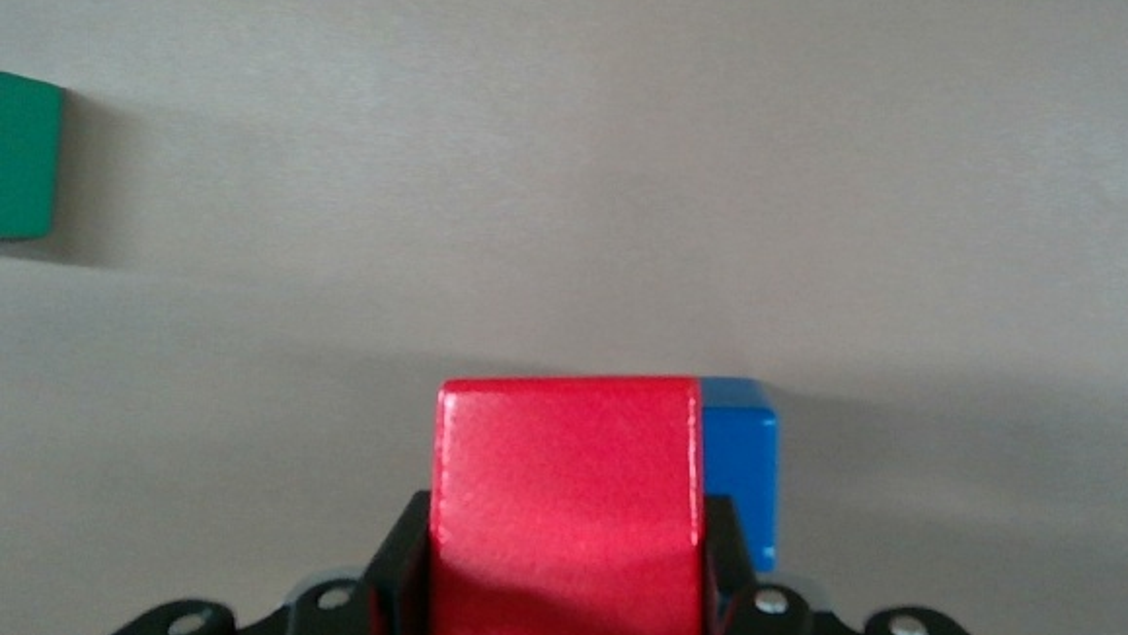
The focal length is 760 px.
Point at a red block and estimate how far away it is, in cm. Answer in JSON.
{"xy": [565, 521], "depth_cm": 13.1}
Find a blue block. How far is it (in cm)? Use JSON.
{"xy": [737, 415], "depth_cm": 18.4}
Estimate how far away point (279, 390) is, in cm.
24.1
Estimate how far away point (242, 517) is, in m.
0.243
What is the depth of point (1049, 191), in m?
0.225
